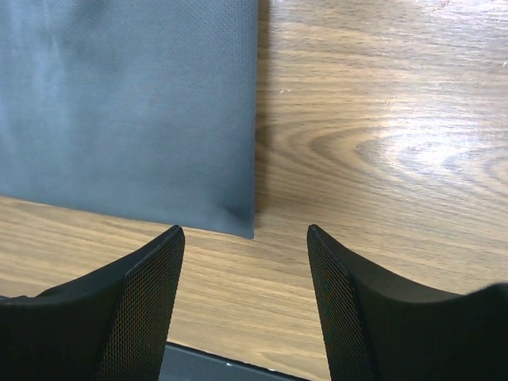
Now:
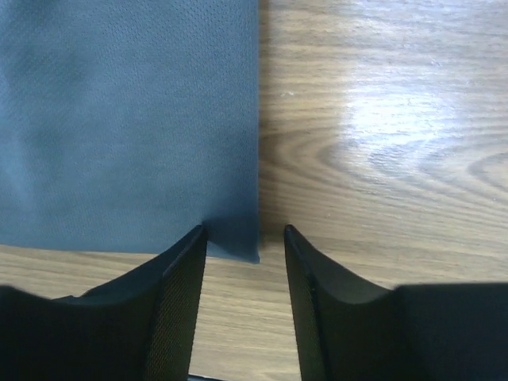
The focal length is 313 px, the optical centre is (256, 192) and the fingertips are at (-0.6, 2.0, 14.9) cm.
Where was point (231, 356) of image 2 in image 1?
[231, 333]
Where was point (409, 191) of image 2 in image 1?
[391, 181]
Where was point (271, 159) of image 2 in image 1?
[270, 146]
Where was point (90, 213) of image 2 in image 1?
[115, 183]
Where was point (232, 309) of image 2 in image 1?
[234, 285]
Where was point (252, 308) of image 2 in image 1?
[251, 285]
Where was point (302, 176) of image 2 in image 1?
[297, 163]
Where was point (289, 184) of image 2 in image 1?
[285, 169]
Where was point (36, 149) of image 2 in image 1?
[78, 125]
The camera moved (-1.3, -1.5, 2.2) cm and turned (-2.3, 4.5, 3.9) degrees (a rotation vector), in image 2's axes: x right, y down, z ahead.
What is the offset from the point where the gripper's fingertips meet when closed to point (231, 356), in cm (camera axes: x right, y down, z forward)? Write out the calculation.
Match in image 1: (231, 333)
Lens distortion: small
With the camera's turn undone = (231, 333) rotated by (2.3, -4.5, -3.9) degrees = (216, 321)
Parallax in y = 321 - 356 = -35 px
Pixels from centre = 321 - 192 = 129 px
Depth = (focal length * move down - pixels from centre * move ahead) / parallax = (313 * (-1.5) - 129 * 2.2) / (-35) = (-469.5 - 283.8) / (-35) = -753.3 / (-35) = 21.5 cm
Right of the camera = (x - centre x) * depth / focal length = (231 - 256) * 21.5 / 313 = -1.7 cm
Down from the camera = (y - centre y) * depth / focal length = (356 - 192) * 21.5 / 313 = 11.3 cm
Offset = (right, down, depth) - fingertips = (-1.7, 11.3, 21.5) - (-0.6, 2.0, 14.9) = (-1.1, 9.3, 6.6) cm
Between the fingers? no
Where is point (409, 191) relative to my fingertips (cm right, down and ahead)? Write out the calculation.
Match in image 1: (391, 181)
Lens distortion: small
With the camera's turn undone = (391, 181) rotated by (2.3, -4.5, -3.9) degrees = (362, 161)
Parallax in x = 362 - 409 = -47 px
Pixels from centre = 362 - 256 = 106 px
Depth = (focal length * move right - pixels from centre * move ahead) / parallax = (313 * (-1.3) - 106 * 2.2) / (-47) = (-406.9 - 233.2) / (-47) = -640.1 / (-47) = 13.6 cm
Right of the camera = (x - centre x) * depth / focal length = (409 - 256) * 13.6 / 313 = 6.6 cm
Down from the camera = (y - centre y) * depth / focal length = (191 - 192) * 13.6 / 313 = 0.0 cm
Offset = (right, down, depth) - fingertips = (6.6, 0.0, 13.6) - (-0.6, 2.0, 14.9) = (7.2, -2.0, -1.3) cm
Between the fingers? no
